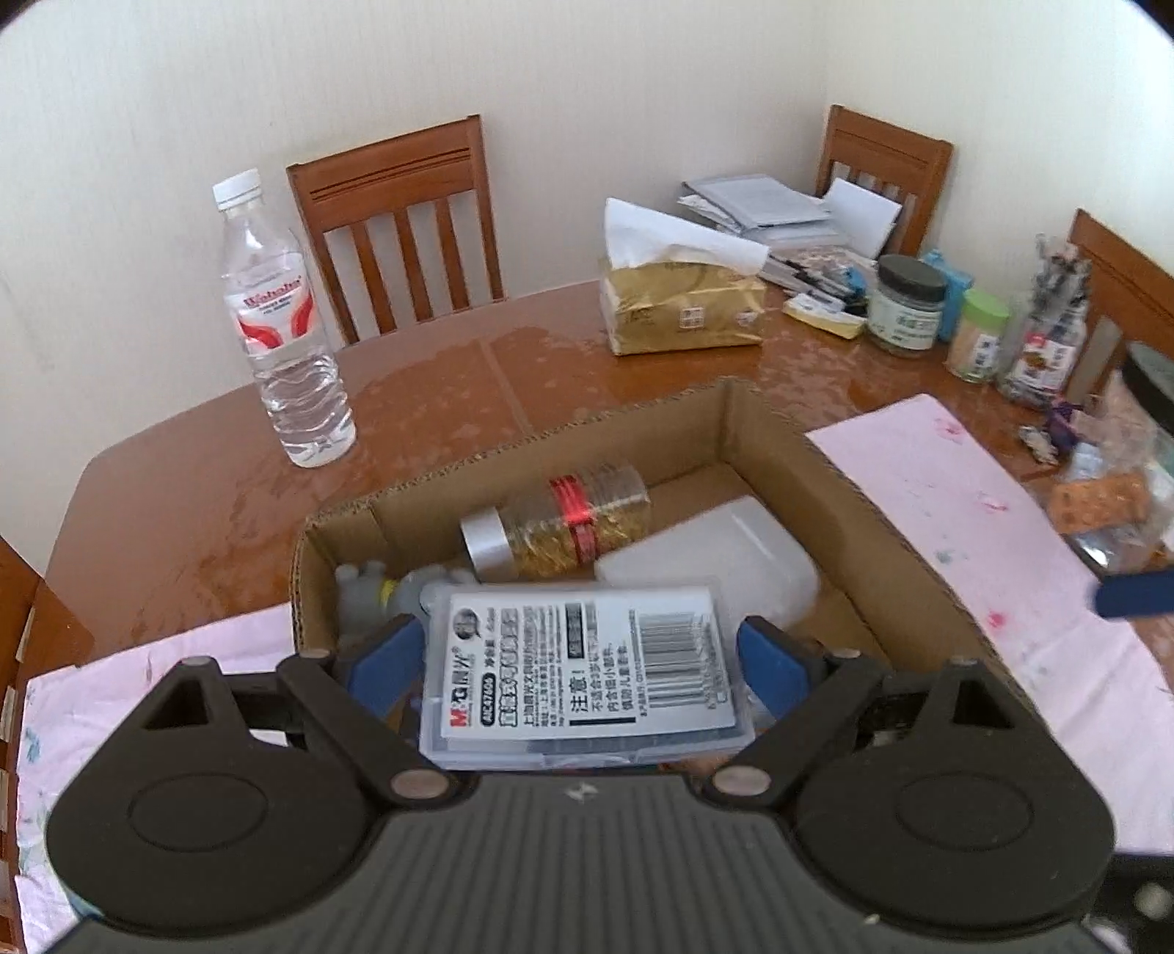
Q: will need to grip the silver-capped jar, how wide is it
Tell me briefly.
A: Roughly 0.046m.
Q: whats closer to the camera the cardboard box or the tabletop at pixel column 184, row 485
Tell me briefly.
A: The cardboard box is nearer.
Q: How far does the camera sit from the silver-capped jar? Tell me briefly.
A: 0.260m from the camera.
